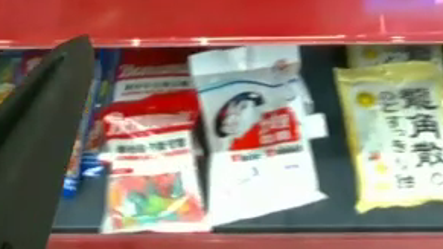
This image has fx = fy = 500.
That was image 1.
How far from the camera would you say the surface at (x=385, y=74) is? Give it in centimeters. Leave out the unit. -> 64.7
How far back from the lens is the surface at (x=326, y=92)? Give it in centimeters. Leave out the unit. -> 65.7
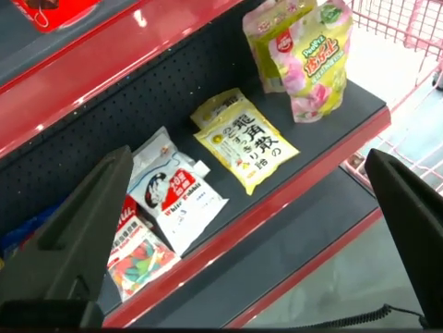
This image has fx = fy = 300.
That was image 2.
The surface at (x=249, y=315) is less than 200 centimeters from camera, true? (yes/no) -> yes
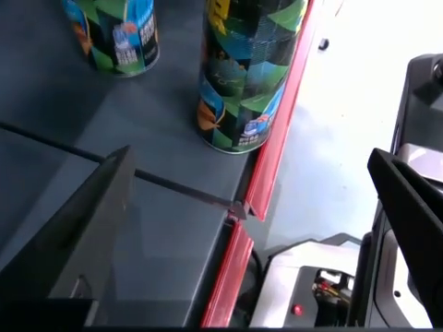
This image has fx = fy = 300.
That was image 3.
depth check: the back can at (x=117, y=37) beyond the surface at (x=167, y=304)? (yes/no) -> yes
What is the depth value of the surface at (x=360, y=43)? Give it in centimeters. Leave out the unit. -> 174.4
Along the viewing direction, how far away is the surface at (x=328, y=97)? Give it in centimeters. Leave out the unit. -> 153.5
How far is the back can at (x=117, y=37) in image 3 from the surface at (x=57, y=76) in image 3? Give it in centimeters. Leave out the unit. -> 7.5
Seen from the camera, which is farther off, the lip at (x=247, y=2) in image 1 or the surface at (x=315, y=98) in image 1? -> surface at (x=315, y=98) in image 1
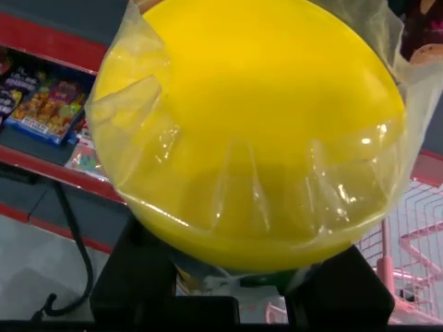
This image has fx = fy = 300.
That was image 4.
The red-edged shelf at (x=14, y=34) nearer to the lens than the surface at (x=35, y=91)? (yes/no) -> yes
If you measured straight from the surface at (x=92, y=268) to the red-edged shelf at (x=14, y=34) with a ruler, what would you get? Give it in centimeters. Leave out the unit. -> 89.1
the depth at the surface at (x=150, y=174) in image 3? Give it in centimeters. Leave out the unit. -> 24.1
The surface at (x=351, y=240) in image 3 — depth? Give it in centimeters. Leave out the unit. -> 97.5
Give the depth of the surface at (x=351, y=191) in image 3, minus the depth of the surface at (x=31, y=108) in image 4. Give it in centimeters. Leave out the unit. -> 52.4
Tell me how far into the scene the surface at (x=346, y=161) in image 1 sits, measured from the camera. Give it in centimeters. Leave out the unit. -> 61.7
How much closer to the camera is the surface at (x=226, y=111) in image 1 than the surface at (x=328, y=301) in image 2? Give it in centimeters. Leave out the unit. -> 28.9
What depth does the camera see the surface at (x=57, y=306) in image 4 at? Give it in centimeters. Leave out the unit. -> 99.3
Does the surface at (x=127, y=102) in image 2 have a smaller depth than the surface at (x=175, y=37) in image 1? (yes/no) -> no
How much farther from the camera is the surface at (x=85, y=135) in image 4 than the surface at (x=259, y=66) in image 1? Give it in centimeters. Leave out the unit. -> 10.8
